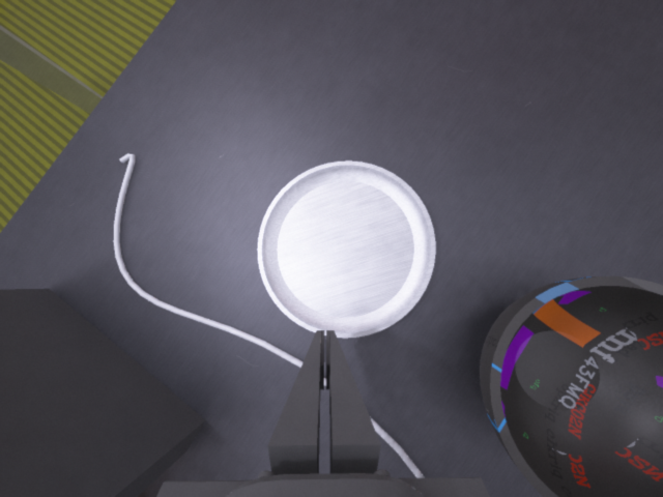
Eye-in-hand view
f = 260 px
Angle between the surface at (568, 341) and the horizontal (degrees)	1°
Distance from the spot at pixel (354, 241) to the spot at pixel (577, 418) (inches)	7.0 in
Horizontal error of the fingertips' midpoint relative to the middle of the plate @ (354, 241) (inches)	2.4 in
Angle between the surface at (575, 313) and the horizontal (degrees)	40°
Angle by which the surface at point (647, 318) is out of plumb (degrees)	27°
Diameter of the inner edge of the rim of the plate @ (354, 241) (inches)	4.9 in
